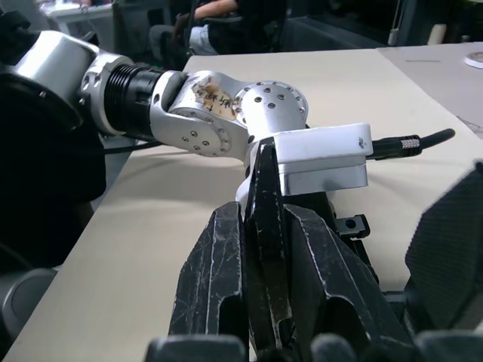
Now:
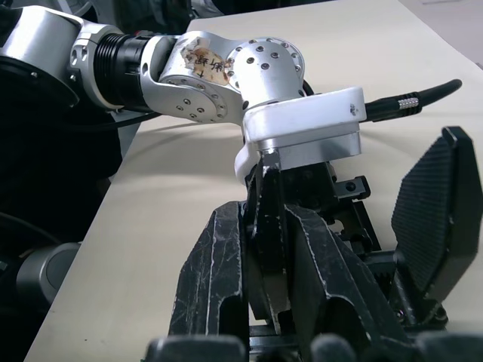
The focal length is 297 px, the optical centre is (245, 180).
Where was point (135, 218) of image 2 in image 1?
[121, 242]
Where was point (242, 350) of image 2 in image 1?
on the gripper
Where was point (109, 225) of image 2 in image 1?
[92, 248]
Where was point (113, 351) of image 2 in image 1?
out of view
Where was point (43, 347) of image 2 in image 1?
out of view
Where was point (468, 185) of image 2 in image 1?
out of view
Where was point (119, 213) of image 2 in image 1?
[104, 236]
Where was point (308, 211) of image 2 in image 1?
on the gripper
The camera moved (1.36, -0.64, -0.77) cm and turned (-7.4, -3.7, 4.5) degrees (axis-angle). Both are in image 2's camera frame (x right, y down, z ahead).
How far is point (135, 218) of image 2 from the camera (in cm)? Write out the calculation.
Match in image 1: (121, 242)
Lens distortion: small
With the camera's turn undone = (121, 242) rotated by (7.4, 3.7, -4.5) degrees = (149, 210)
Disparity in x = 149 - 135 = 14 px
Pixels from centre = 149 - 245 = -96 px
Depth = (focal length · move right - pixels from centre · move ahead) / disparity = (297 · 1.36 - (-96) · (-0.77)) / 14 = (403.92 - 73.92) / 14 = 330 / 14 = 23.6 cm
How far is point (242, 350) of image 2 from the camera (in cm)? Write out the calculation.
Match in image 1: it moves with the camera, so can't triangulate
Depth by eye ≈ 4.7 cm
